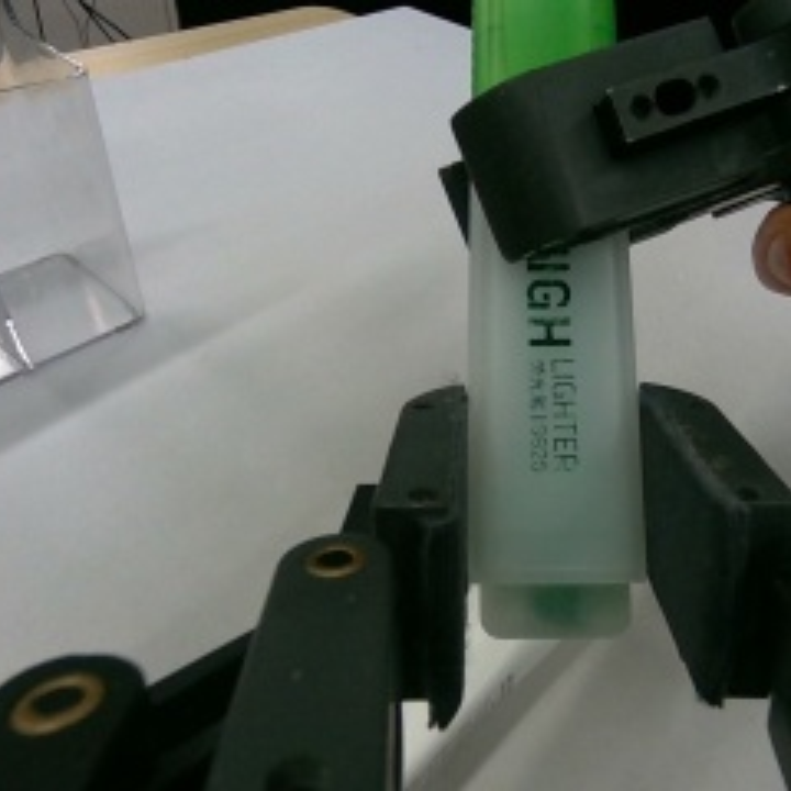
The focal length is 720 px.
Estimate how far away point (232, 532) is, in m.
0.195
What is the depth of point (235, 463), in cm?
21.3
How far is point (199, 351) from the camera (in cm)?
24.7
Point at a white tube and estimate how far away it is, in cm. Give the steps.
Pixel: (555, 403)
Edge pixels: (469, 418), (637, 418)
Span in pixels = 637 - 469 = 168 px
Physical span ≈ 2.1 cm
Depth = focal length * physical span / span in pixels = 720 * 2.1 / 168 = 9.0 cm
